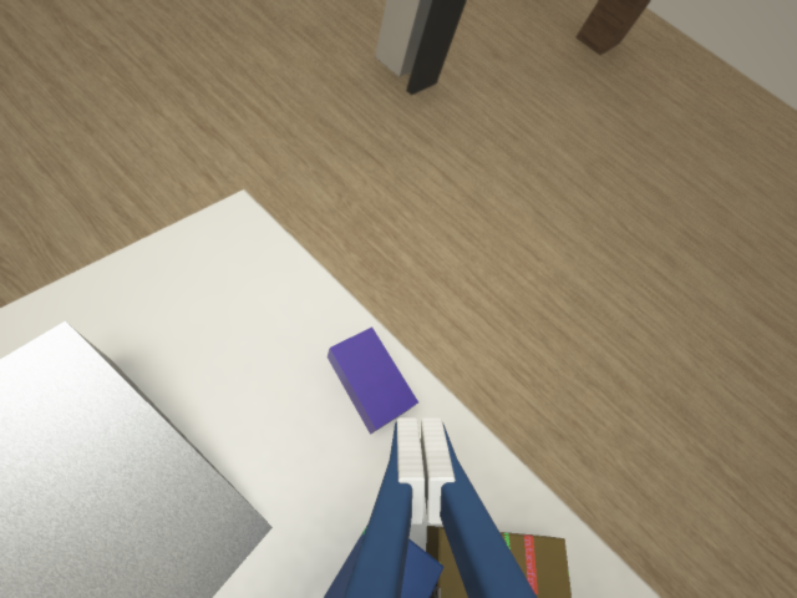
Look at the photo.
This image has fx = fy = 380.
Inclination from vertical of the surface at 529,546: 90 degrees
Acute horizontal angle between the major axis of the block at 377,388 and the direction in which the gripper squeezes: 58 degrees
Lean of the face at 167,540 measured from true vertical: 68 degrees
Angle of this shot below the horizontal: 58 degrees
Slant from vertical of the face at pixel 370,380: 90 degrees
